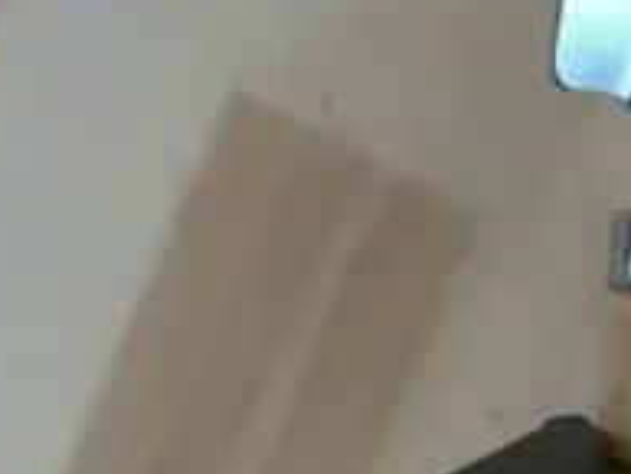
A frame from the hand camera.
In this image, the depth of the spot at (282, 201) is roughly 14 centimeters.
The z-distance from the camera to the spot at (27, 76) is 15 centimeters.
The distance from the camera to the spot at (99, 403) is 15 centimeters.
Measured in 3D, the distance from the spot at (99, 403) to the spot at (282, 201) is 4 centimeters.
